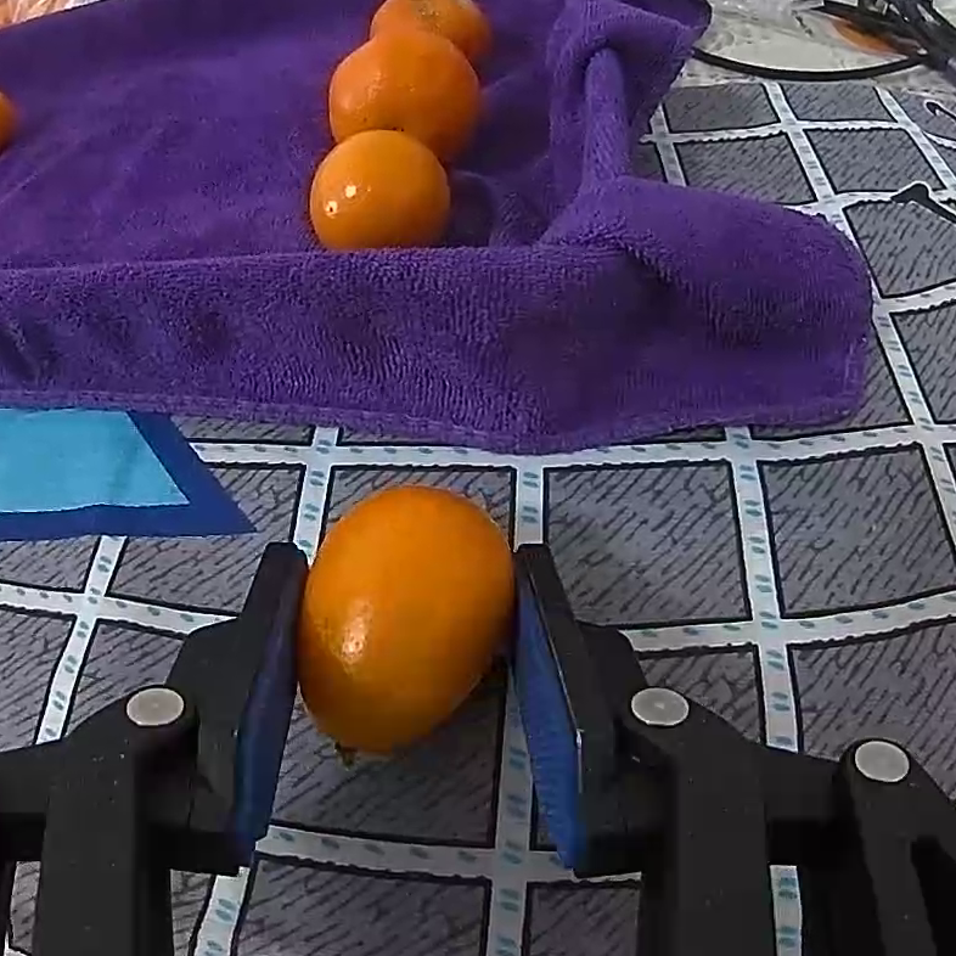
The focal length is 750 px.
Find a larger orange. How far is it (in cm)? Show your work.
Pixel: (408, 592)
Opposite edges: (304, 596), (500, 645)
Apparent size = √((500 − 304)² + (645 − 596)²) = 202 px
Physical size ≈ 2.9 cm
Distance = focal length × physical size / apparent size = 750 × 2.9 / 202 = 10.8 cm
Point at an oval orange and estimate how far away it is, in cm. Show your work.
Pixel: (381, 192)
Opposite edges: (311, 192), (449, 186)
Apparent size = √((449 − 311)² + (192 − 186)²) = 138 px
Physical size ≈ 3.2 cm
Distance = focal length × physical size / apparent size = 750 × 3.2 / 138 = 17.4 cm
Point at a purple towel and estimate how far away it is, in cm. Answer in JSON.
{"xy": [692, 313], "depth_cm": 13.2}
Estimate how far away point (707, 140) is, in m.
0.209
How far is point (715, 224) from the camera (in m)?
0.129
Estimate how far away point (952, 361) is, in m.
0.136
